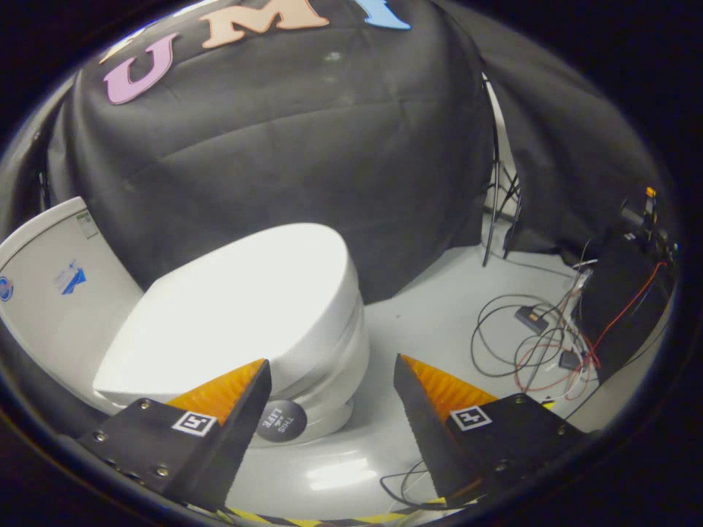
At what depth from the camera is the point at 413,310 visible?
0.702m

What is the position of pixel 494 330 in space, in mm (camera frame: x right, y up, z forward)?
(393, -201, 545)

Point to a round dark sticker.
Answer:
[281, 421]

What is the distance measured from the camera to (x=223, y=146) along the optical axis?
1.577ft

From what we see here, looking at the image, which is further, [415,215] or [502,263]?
[502,263]

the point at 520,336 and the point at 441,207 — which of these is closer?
the point at 520,336

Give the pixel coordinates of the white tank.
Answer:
[56, 293]

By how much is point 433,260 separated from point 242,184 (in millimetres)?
701

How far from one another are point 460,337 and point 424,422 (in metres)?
0.558

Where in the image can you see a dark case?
[624,296]

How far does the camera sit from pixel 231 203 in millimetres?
568

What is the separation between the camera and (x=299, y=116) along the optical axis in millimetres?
481

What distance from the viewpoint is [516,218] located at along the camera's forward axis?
775 millimetres

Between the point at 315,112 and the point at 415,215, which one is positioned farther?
the point at 415,215

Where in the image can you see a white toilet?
[327, 380]

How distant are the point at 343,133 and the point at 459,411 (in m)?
0.640

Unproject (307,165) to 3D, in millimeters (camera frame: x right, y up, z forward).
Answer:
(-106, 288, 555)

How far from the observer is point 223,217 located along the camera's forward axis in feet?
1.919

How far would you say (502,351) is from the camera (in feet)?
1.550

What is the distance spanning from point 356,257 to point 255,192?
14.38 inches

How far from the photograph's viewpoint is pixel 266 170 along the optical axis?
542 mm
